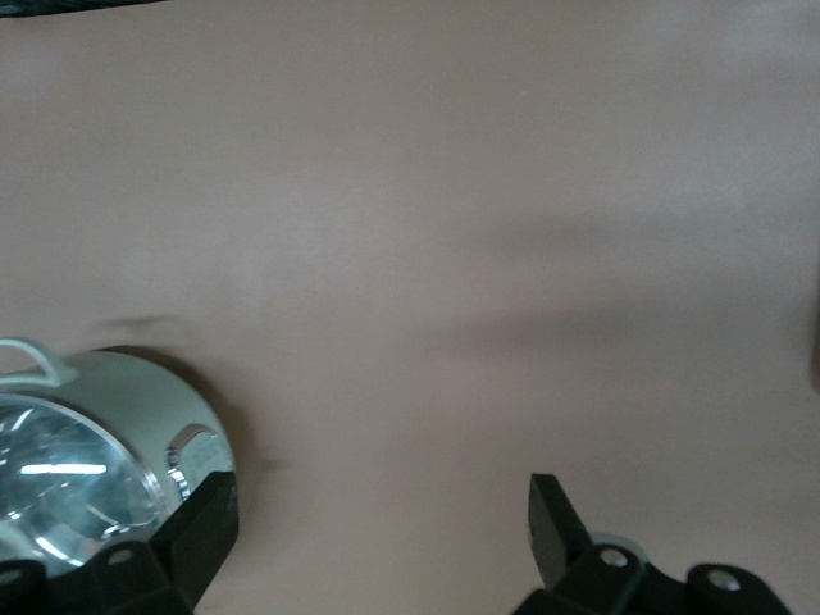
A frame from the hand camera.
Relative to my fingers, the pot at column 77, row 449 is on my left.
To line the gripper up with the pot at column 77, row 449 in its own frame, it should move 0.306 meters left and 0.091 meters down.
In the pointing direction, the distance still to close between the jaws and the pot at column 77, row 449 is 0.290 meters.
